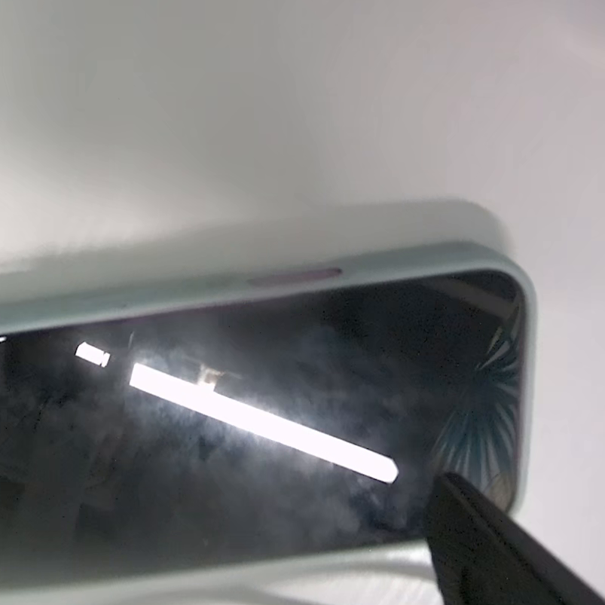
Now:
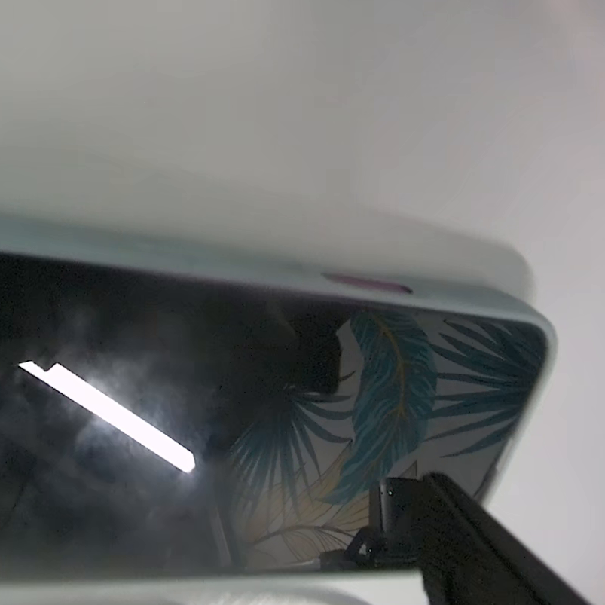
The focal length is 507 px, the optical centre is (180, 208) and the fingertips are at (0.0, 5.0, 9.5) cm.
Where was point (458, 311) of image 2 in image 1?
[395, 279]
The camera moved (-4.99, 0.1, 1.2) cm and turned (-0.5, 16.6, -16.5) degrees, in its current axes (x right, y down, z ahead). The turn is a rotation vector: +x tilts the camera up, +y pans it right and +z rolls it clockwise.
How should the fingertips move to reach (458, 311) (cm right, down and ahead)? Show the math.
Same point in image 1: (395, 279)
Lens distortion: small
Corrected for the turn = (395, 279) rotated by (0.5, -16.6, 16.5) degrees = (213, 304)
Parallax in x = 213 - 458 = -245 px
Pixels from centre = 213 - 180 = 33 px
Depth = (focal length × move right - pixels from centre × move ahead) / parallax = (507 × (-4.99) - 33 × 1.2) / (-245) = (-2529.93 - 39.6) / (-245) = -2569.53 / (-245) = 10.5 cm
Right of the camera = (x - centre x) × depth / focal length = (458 - 180) × 10.5 / 507 = 5.8 cm
Down from the camera = (y - centre y) × depth / focal length = (311 - 208) × 10.5 / 507 = 2.1 cm
From the fingertips = (right, down, depth) - fingertips = (5.8, 2.1, 10.5) - (0.0, 5.0, 9.5) = (5.8, -2.9, 1.0) cm
Would closing now pinch that exact spot? no
